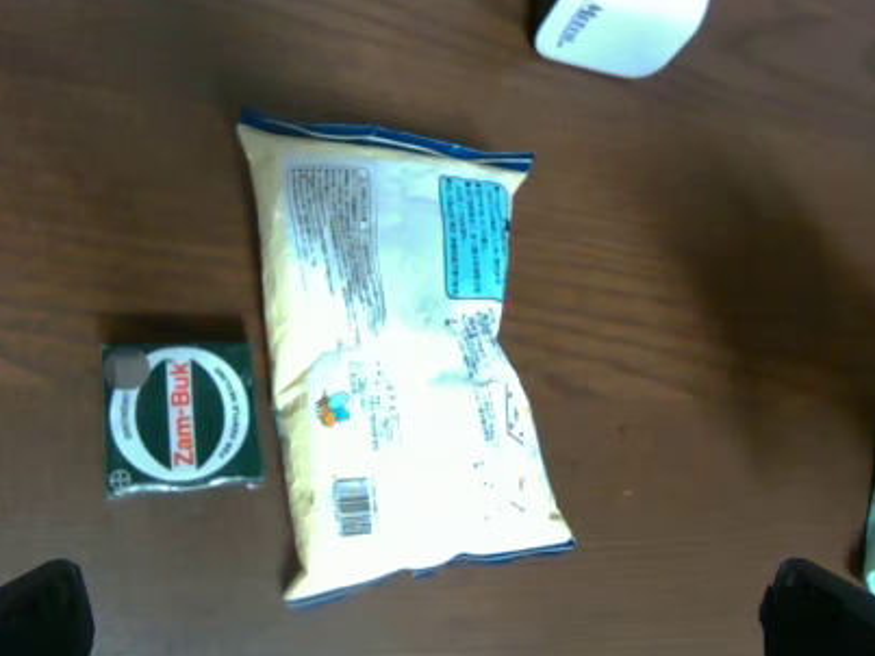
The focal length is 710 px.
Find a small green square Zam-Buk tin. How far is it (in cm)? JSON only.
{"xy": [181, 385], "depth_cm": 29.5}
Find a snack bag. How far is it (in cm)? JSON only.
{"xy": [422, 494], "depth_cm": 30.5}
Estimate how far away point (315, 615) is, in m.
0.323
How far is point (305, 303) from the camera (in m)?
0.305
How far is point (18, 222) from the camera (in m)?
0.307
